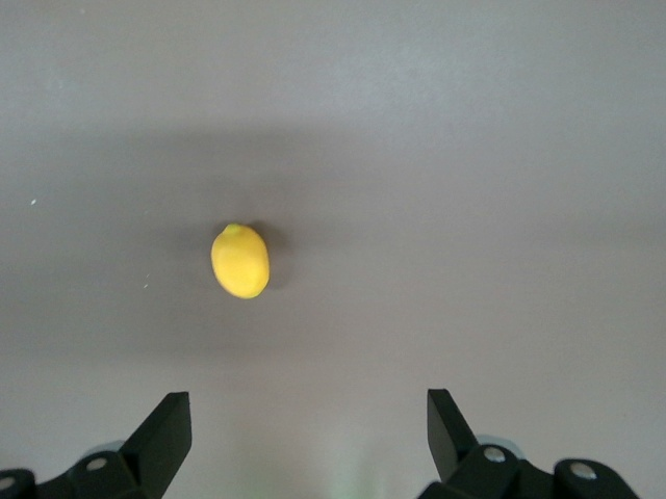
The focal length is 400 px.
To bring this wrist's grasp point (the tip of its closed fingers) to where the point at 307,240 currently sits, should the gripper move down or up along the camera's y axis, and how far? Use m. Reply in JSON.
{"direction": "up", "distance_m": 0.073}

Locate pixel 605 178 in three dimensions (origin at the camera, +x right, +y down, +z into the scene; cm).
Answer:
(32.1, -8.7, 47.5)

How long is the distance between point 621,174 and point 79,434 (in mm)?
811

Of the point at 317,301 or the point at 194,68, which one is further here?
the point at 317,301

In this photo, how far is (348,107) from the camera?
0.444m

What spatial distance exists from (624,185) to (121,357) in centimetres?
68.1

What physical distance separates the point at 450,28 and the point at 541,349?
42.7 cm

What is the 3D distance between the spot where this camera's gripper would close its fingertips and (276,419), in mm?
465

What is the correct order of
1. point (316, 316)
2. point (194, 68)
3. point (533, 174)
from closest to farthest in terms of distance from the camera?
point (194, 68) → point (533, 174) → point (316, 316)

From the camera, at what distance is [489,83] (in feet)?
1.439

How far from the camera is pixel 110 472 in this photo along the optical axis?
0.328 feet

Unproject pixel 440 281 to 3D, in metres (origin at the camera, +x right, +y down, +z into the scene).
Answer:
(0.134, 0.039, 0.516)

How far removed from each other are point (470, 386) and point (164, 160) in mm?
501

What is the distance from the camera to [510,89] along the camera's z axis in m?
0.441

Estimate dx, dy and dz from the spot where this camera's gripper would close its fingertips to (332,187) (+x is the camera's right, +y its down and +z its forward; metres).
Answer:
(0.007, -0.134, 0.310)

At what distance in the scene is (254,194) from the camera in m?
0.476

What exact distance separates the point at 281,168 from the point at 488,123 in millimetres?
241

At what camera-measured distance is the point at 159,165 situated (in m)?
0.462

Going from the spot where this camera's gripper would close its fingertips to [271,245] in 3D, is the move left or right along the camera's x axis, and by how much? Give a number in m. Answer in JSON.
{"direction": "left", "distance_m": 0.069}

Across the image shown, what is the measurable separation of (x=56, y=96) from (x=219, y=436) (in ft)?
1.604

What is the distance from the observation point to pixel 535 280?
1.698ft

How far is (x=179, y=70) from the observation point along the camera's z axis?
429 millimetres

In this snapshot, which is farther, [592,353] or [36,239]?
[592,353]

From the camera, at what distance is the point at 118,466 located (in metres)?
0.103

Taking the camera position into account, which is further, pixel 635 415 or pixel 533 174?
pixel 635 415

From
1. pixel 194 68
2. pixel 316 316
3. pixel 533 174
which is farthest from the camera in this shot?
pixel 316 316

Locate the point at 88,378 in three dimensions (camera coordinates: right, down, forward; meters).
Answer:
(-0.344, 0.178, 0.556)
